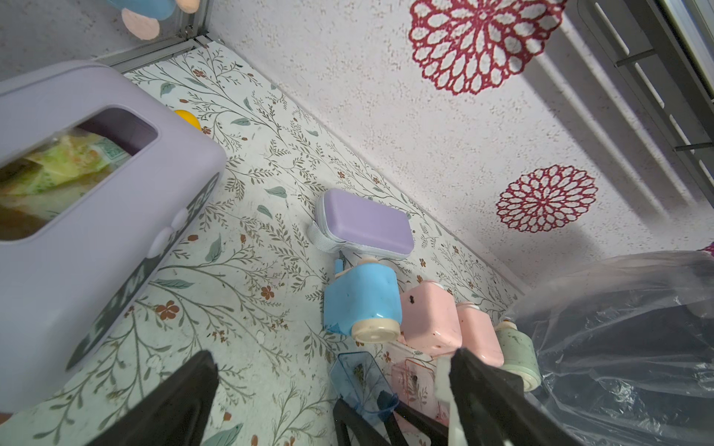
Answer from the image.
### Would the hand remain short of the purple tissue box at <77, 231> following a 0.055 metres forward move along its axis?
Nope

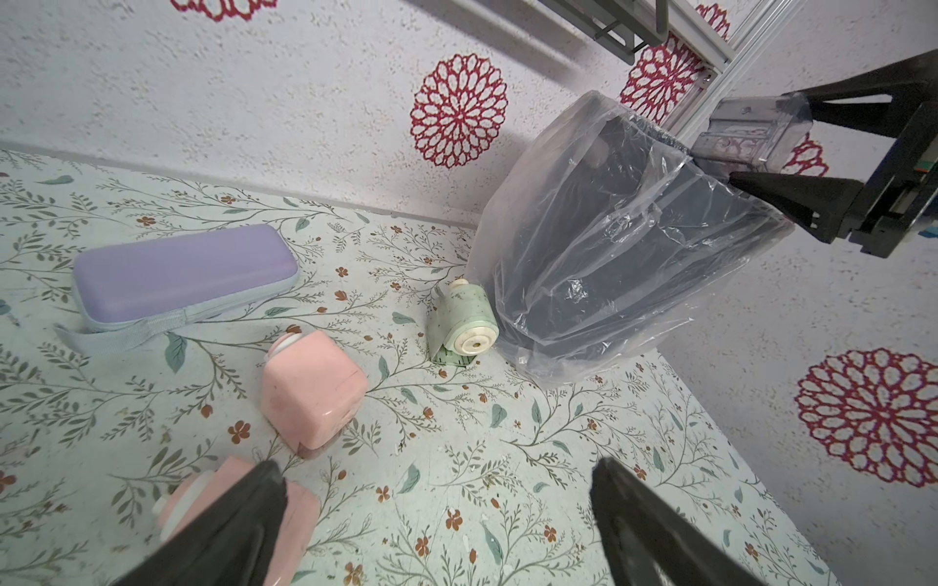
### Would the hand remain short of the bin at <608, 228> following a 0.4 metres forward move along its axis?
Nope

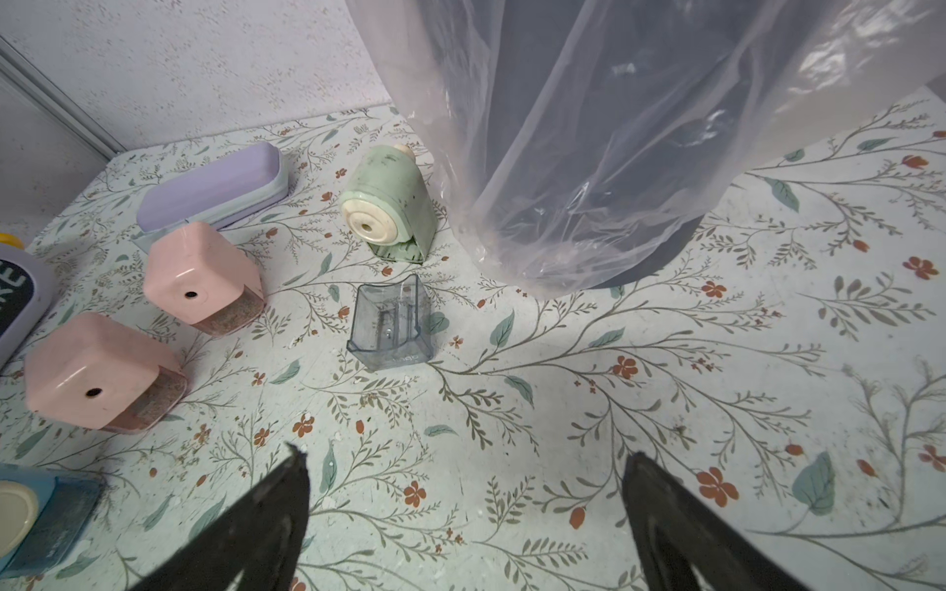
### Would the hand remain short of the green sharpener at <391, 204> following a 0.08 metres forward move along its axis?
Yep

